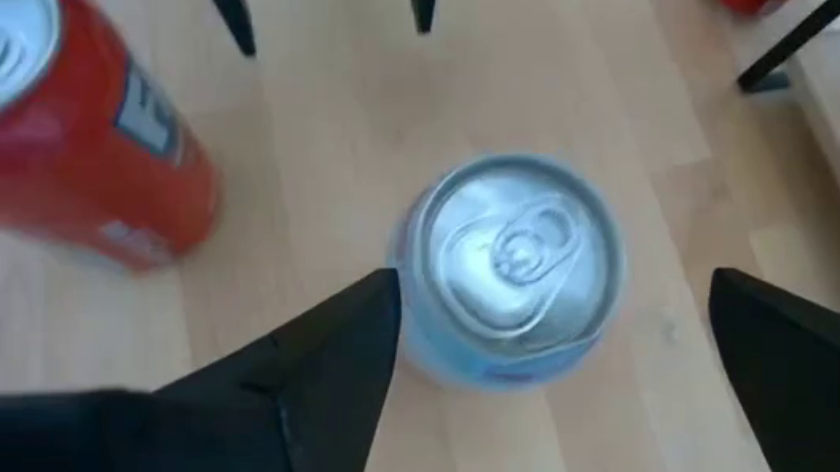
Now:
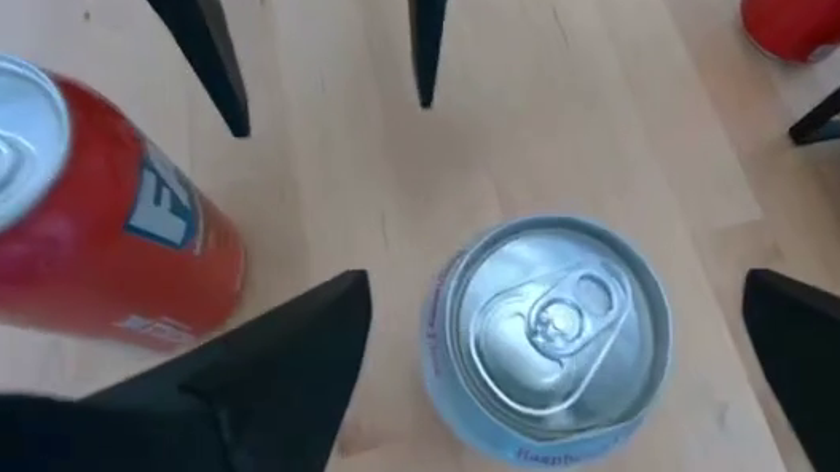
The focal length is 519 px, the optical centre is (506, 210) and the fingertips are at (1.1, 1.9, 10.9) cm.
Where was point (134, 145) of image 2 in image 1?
[122, 46]
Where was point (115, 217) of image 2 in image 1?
[105, 112]
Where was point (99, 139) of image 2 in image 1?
[89, 34]
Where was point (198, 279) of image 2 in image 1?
[175, 194]
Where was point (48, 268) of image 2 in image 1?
[35, 161]
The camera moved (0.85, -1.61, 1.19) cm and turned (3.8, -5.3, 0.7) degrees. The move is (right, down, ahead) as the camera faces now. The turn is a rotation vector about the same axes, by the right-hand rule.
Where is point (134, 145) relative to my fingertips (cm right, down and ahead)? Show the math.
In image 1: (122, 46)
Lens distortion: small
Corrected for the turn = (122, 46) rotated by (-3.8, 5.3, -0.7) degrees = (196, 96)
Parallax in x = 196 - 134 = 62 px
Pixels from centre = 196 - 506 = -310 px
Depth = (focal length * move right - pixels from centre * move ahead) / parallax = (519 * 0.85 - (-310) * 1.19) / 62 = (441.15 - (-368.9)) / 62 = 810.05 / 62 = 13.1 cm
Right of the camera = (x - centre x) * depth / focal length = (134 - 506) * 13.1 / 519 = -9.4 cm
Down from the camera = (y - centre y) * depth / focal length = (145 - 210) * 13.1 / 519 = -1.6 cm
Offset = (right, down, depth) - fingertips = (-9.4, -1.6, 13.1) - (1.1, 1.9, 10.9) = (-10.5, -3.5, 2.2) cm
Between the fingers? no
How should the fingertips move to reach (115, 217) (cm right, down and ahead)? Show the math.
In image 1: (105, 112)
Lens distortion: small
Corrected for the turn = (105, 112) rotated by (-3.8, 5.3, -0.7) degrees = (179, 157)
Parallax in x = 179 - 115 = 64 px
Pixels from centre = 179 - 506 = -327 px
Depth = (focal length * move right - pixels from centre * move ahead) / parallax = (519 * 0.85 - (-327) * 1.19) / 64 = (441.15 - (-389.13)) / 64 = 830.28 / 64 = 13.0 cm
Right of the camera = (x - centre x) * depth / focal length = (115 - 506) * 13.0 / 519 = -9.8 cm
Down from the camera = (y - centre y) * depth / focal length = (217 - 210) * 13.0 / 519 = 0.2 cm
Offset = (right, down, depth) - fingertips = (-9.8, 0.2, 13.0) - (1.1, 1.9, 10.9) = (-10.9, -1.7, 2.1) cm
Between the fingers? no
